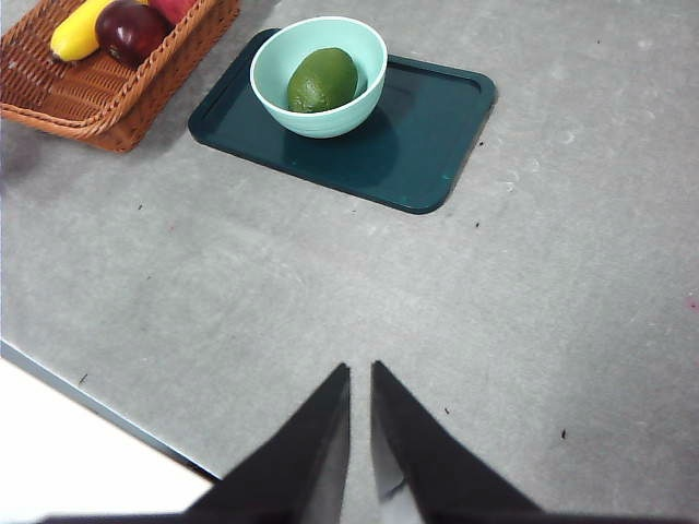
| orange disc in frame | false |
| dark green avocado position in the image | (322, 80) |
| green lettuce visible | false |
